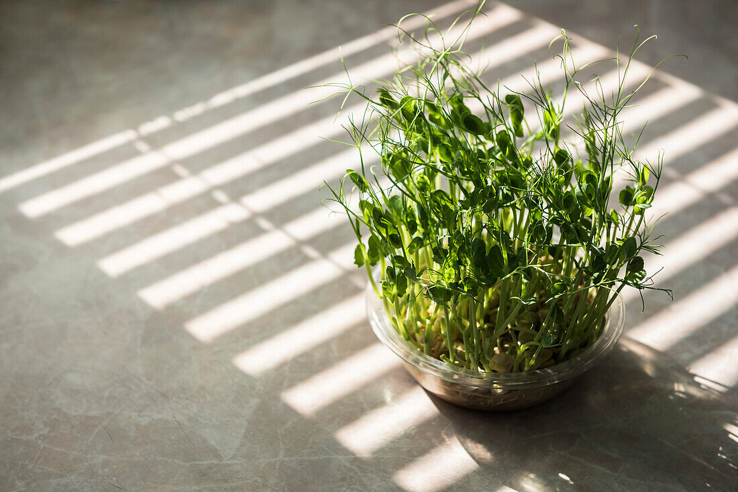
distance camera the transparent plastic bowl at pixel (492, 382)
59.0 centimetres
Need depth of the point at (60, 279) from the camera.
71.7 centimetres
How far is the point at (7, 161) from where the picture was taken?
80.6 centimetres
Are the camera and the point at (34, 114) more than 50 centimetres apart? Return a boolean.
True
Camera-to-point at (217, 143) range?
82.8 centimetres
